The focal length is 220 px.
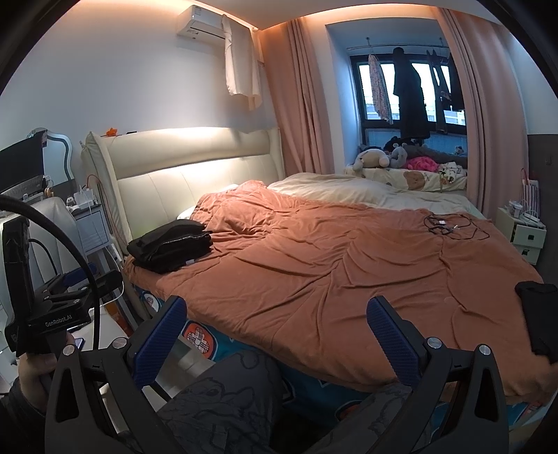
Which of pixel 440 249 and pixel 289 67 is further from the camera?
pixel 289 67

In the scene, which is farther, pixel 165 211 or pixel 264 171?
pixel 264 171

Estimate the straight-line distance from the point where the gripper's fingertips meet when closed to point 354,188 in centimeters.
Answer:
124.4

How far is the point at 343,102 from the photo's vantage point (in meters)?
1.792

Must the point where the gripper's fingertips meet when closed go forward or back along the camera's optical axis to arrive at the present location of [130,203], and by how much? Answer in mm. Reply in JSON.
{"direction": "forward", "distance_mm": 892}

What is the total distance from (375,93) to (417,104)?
1.510ft

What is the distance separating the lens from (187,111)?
140.0 centimetres

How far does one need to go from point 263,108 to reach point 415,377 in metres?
2.463

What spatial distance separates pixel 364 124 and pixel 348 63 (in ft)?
2.848

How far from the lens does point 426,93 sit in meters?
1.509

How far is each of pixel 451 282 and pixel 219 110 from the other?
198.7 cm

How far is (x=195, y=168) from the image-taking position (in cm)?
138.4

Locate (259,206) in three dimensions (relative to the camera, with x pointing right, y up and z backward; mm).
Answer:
(-89, 193, -1160)

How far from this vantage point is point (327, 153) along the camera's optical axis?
187.1 centimetres

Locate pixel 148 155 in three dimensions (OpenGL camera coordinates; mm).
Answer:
(-797, 544, -1120)

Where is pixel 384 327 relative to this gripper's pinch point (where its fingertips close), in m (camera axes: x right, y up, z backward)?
(0.052, -0.005, 0.035)

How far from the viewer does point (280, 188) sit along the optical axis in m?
1.411

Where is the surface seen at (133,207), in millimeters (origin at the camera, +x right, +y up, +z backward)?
(-804, 202, -1038)

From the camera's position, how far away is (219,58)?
4.902 ft

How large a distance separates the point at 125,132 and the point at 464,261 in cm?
181.0

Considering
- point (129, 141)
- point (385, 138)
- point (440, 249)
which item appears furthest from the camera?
point (385, 138)

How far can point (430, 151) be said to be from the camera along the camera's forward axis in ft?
4.840

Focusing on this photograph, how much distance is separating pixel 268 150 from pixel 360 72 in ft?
5.764

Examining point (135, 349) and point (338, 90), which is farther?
point (338, 90)

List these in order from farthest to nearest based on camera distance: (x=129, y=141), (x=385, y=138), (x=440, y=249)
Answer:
(x=385, y=138)
(x=129, y=141)
(x=440, y=249)

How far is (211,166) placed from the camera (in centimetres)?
149.6

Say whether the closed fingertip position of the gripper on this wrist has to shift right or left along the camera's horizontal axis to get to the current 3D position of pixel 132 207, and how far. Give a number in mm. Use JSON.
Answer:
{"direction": "left", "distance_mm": 806}
